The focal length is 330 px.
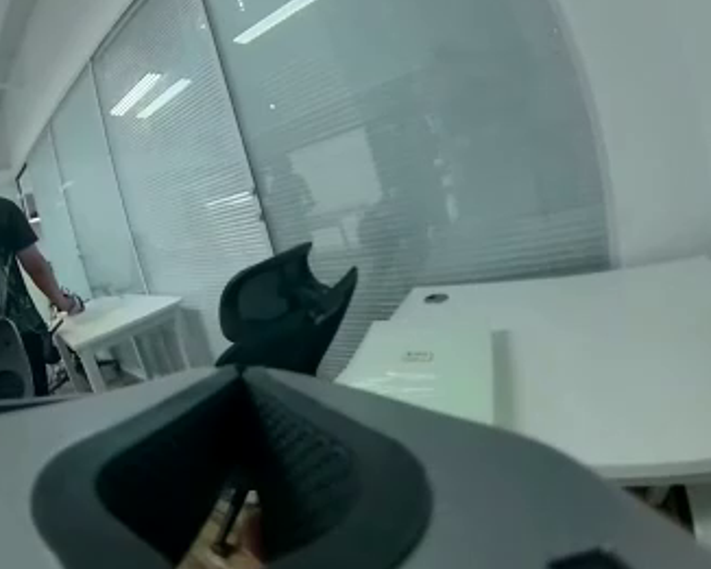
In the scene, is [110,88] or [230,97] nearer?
[230,97]

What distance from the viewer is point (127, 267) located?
179.2 cm

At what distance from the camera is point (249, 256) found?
4.264ft

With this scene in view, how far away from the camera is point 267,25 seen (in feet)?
2.877

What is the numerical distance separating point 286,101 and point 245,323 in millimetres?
754

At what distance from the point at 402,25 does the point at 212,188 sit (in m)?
0.957

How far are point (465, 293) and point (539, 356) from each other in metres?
0.352

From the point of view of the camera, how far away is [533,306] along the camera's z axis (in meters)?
0.775

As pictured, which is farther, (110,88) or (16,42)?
(16,42)

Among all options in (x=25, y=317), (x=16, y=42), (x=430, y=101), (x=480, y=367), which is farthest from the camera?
(x=16, y=42)

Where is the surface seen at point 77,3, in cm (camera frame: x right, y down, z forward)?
(-170.6, -179.4, 108.8)

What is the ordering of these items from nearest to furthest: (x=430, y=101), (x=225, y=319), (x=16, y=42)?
(x=225, y=319) → (x=430, y=101) → (x=16, y=42)

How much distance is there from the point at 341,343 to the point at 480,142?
828 millimetres

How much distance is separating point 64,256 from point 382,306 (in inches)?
119.91

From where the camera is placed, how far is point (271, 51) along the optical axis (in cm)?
91.6

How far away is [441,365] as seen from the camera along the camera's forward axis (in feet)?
1.837

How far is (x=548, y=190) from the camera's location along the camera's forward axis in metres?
0.826

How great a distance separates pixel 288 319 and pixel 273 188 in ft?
2.027

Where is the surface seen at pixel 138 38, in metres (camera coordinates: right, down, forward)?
(-1.027, -1.220, 1.081)

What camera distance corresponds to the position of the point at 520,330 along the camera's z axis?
2.298 feet

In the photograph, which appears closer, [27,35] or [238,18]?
[238,18]

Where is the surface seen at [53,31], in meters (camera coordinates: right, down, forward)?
(-2.192, -1.862, 1.274)

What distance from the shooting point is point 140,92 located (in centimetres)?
120.8
